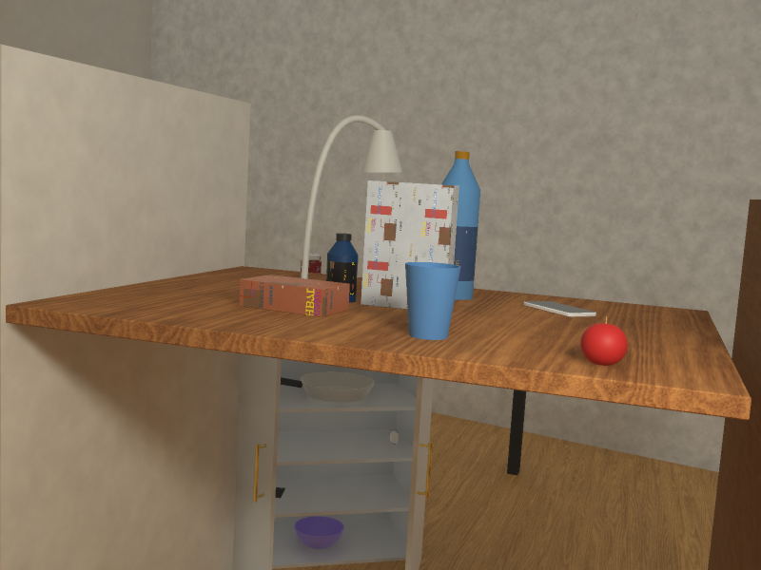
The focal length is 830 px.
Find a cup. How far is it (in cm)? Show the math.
Location: (430, 298)
Edge pixels: (407, 301), (454, 301)
Apparent size = 454 - 407 = 47 px
Physical size ≈ 7.2 cm
Distance = focal length · physical size / apparent size = 830 · 7.2 / 47 = 127.1 cm
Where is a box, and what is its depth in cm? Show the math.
Location: (294, 294)
Edge pixels: (240, 289), (348, 301)
Apparent size = √((348 - 240)² + (301 - 289)²) = 109 px
Physical size ≈ 19.6 cm
Distance = focal length · physical size / apparent size = 830 · 19.6 / 109 = 149.2 cm
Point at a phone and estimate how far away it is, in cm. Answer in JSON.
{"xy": [559, 309], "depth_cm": 163.7}
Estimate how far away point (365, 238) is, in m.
1.580
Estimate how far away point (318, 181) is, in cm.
171.4
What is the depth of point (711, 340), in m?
1.422
